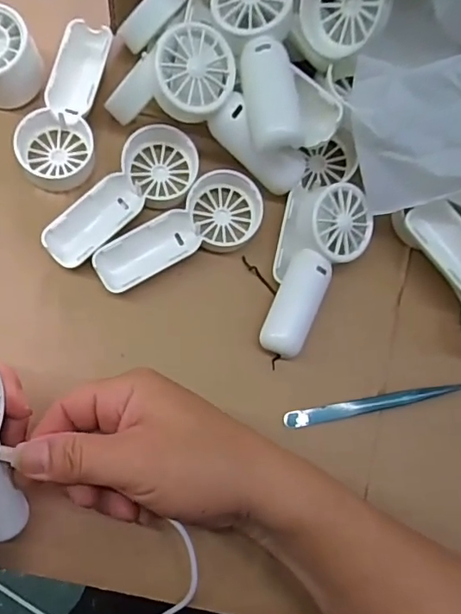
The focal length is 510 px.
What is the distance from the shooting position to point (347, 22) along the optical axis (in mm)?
330

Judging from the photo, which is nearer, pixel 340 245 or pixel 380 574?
pixel 380 574

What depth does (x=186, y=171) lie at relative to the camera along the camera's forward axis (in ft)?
1.170

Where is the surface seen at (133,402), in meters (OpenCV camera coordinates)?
(-0.048, 0.048, 0.245)

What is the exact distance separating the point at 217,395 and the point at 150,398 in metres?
0.083

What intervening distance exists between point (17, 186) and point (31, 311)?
0.271 ft

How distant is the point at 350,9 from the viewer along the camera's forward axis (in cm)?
32.7

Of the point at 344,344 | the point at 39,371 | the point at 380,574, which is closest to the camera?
the point at 380,574

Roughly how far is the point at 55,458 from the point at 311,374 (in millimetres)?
173

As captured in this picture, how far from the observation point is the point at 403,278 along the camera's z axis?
35.9 centimetres

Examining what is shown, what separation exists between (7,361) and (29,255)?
0.070m

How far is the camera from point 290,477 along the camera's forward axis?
25.0 centimetres

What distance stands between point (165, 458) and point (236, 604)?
0.134 meters

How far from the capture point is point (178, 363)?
32.4 cm

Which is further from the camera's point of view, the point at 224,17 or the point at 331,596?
the point at 224,17

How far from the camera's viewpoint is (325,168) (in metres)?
0.366

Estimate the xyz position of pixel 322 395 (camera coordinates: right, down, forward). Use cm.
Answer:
(6.0, 5.9, 33.3)

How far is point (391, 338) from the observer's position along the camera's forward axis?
35.2 centimetres

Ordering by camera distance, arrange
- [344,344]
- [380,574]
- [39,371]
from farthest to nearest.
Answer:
1. [344,344]
2. [39,371]
3. [380,574]

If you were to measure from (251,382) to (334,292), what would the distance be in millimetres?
81

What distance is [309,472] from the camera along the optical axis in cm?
25.6

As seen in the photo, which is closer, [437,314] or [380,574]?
[380,574]

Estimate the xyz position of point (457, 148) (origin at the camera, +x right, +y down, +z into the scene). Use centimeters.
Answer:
(12.4, -8.4, 30.9)
